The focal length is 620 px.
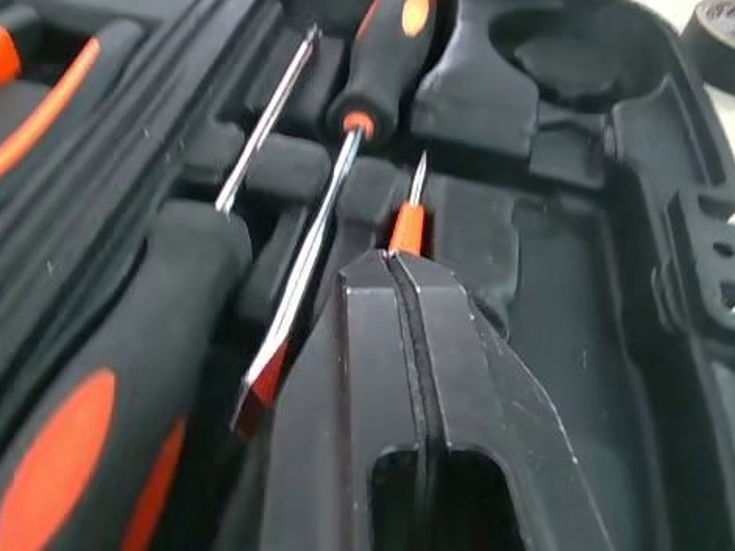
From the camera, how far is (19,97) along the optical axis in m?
0.160

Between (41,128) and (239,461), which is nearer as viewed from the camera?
(239,461)

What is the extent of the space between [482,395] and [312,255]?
7.8cm

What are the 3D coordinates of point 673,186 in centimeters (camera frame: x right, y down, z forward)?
(8.0, -2.3, 16.3)

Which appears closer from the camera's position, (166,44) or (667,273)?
(667,273)

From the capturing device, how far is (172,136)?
147mm

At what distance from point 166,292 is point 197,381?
0.058 ft

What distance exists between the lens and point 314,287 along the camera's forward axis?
135 millimetres

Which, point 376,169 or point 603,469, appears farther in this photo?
point 376,169

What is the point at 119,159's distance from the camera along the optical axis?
13.7cm

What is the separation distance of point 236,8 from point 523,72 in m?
0.094

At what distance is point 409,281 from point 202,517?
5.9 centimetres

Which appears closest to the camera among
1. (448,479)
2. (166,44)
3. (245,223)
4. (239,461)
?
(448,479)

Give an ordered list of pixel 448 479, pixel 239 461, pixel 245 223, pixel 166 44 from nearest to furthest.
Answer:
pixel 448 479 → pixel 239 461 → pixel 245 223 → pixel 166 44

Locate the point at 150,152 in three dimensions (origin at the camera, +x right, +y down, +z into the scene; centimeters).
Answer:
(-5.0, -2.8, 13.9)

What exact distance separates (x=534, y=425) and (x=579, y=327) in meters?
0.094

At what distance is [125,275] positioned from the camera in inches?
4.82

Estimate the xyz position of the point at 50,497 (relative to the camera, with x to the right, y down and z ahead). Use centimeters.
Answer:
(-4.6, 3.2, 8.9)

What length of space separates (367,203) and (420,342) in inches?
3.16

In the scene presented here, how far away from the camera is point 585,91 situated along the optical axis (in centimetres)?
19.5

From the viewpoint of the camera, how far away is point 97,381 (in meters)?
0.101

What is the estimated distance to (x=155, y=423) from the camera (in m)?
0.102

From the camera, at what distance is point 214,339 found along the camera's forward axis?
12.2 centimetres
